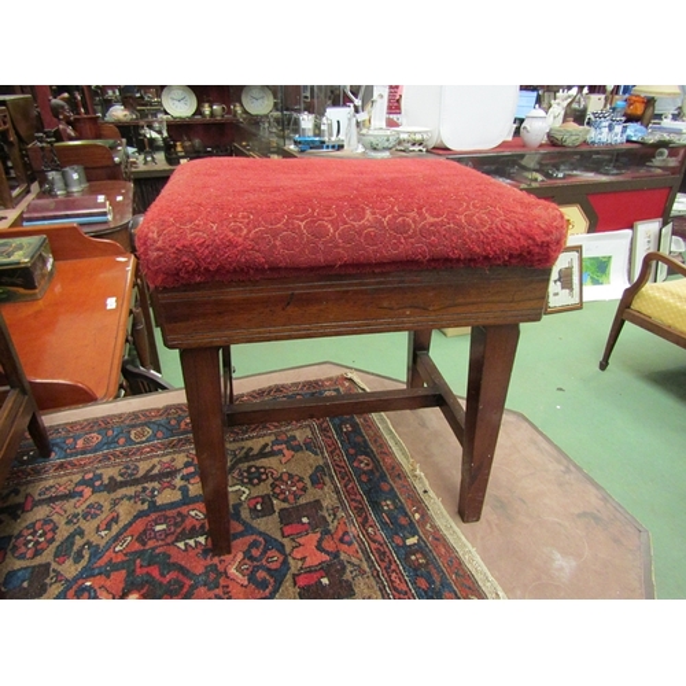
Measured end to end, the tufted red cushion @ (338,220) is approximately 47 centimeters.
The camera sees the wooden stool frame @ (351,316) at a depth of 72 centimeters.
The estimated width of the wooden stool frame @ (351,316) is 43 centimeters.
The camera is separated from the tufted red cushion @ (338,220) by 66 centimeters.
